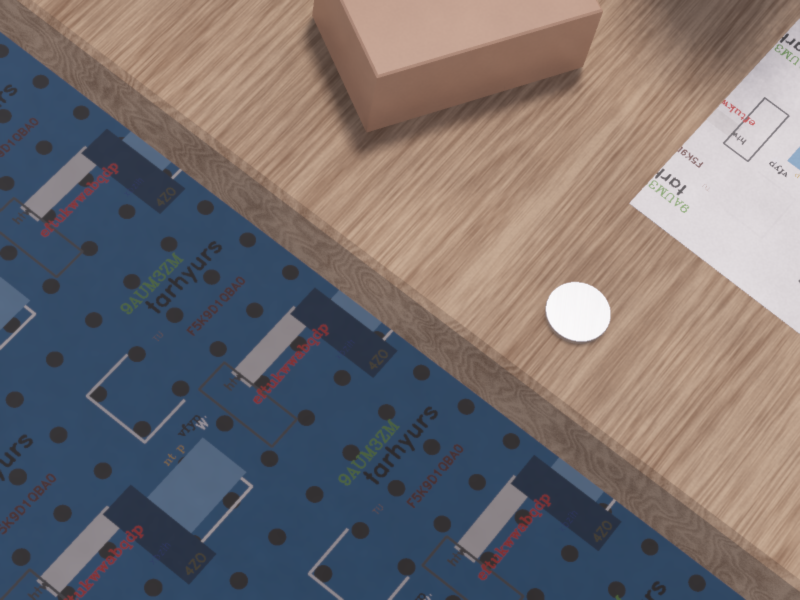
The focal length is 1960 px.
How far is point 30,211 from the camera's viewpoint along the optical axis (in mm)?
1432

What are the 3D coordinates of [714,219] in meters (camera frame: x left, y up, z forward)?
(-0.092, 0.024, 0.575)

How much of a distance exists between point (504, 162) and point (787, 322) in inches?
3.71

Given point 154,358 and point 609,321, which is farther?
point 154,358

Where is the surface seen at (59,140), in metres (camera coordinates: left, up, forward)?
(0.254, 0.119, 1.461)

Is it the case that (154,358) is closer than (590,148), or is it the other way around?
(590,148)

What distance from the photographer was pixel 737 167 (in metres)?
0.58

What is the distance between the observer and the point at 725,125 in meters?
0.59

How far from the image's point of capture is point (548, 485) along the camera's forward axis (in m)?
1.38

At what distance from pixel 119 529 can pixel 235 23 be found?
31.41 inches

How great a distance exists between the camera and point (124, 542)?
4.364 feet

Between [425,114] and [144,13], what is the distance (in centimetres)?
8.9

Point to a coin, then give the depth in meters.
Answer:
(577, 313), 0.554 meters

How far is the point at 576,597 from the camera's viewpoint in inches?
53.14

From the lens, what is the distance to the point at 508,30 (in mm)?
559

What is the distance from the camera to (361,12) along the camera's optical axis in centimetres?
55.6

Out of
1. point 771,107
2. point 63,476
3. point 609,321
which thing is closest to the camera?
point 609,321

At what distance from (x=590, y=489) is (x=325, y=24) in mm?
850
